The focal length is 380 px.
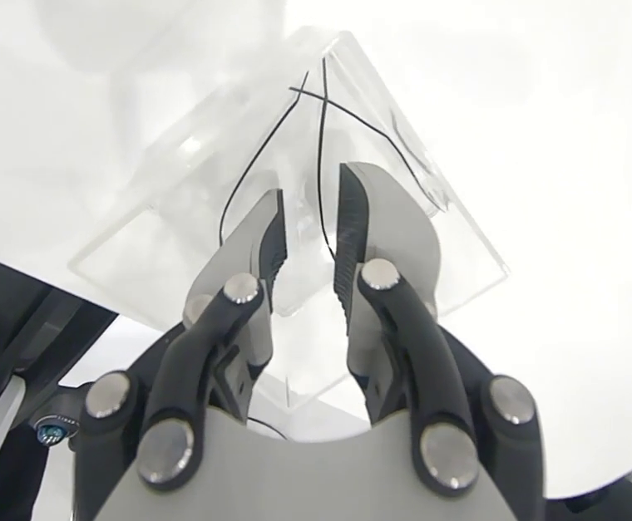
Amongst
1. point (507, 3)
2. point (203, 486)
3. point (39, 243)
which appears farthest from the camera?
point (39, 243)

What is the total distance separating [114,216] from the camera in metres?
0.141

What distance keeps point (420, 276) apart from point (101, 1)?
0.120 m

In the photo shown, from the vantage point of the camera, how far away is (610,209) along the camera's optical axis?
0.558ft

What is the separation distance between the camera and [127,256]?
152mm

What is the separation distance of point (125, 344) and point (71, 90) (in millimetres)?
577

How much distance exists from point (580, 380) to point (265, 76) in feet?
0.844

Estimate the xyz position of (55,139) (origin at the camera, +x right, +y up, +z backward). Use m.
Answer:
(-0.090, 0.042, -0.120)

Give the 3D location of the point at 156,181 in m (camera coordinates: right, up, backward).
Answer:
(-0.060, 0.030, -0.135)

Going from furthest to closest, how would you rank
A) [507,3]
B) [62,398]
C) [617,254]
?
[62,398] → [617,254] → [507,3]

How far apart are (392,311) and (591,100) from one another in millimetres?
129

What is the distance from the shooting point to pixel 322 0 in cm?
10.4

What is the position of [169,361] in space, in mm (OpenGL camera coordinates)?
(-29, -18, -76)

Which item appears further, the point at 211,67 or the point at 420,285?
the point at 211,67

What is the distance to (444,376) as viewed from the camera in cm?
7.2

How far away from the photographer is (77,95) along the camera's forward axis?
0.368 feet

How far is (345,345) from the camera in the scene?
0.202m

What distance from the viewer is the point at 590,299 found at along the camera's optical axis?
0.672ft

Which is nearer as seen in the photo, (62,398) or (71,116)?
(71,116)

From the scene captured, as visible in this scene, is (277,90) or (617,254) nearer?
(277,90)

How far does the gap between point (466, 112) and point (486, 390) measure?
102 mm

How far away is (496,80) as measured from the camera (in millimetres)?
126

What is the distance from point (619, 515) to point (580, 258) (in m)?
1.964
